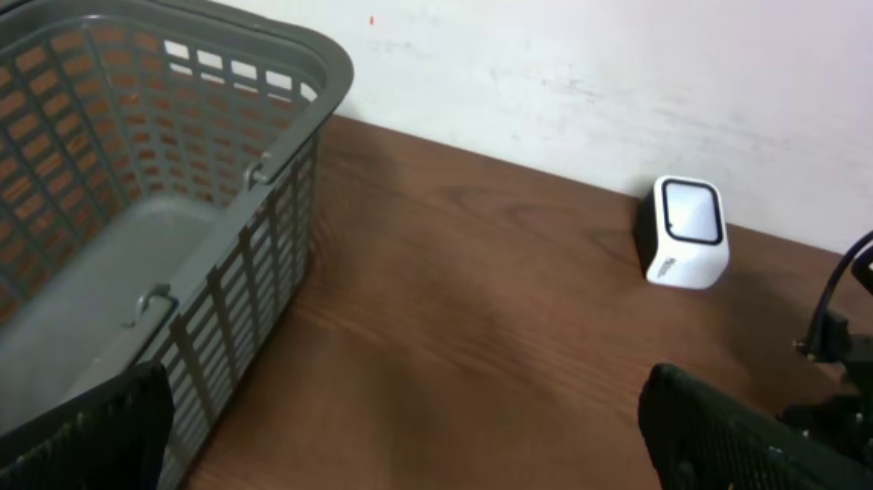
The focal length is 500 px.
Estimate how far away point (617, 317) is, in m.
0.59
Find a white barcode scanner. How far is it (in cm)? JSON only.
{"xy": [678, 232], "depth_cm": 59.6}
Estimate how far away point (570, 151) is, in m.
0.71
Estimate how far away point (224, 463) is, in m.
0.44
